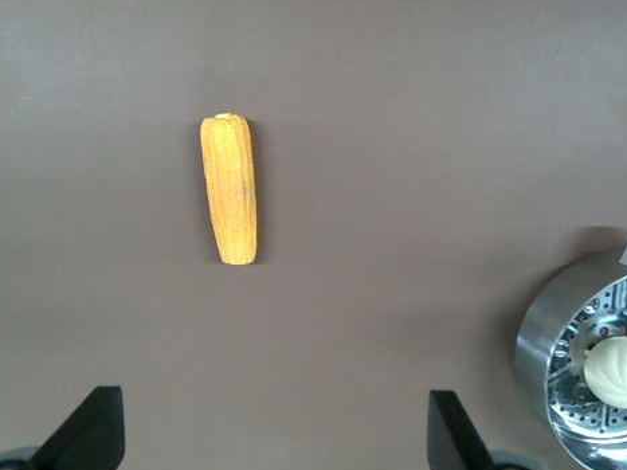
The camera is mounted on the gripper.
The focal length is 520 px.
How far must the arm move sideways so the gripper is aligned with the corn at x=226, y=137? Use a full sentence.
The lateral offset of the corn from the gripper fingertips is 0.073 meters to the left.
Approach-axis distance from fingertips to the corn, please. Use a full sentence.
The fingertips would come level with the corn after a forward move of 0.359 meters.
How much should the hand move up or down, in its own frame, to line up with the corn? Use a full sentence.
In end-effector coordinates, the vertical delta from the gripper's pointing axis to the corn is 0.093 meters up.
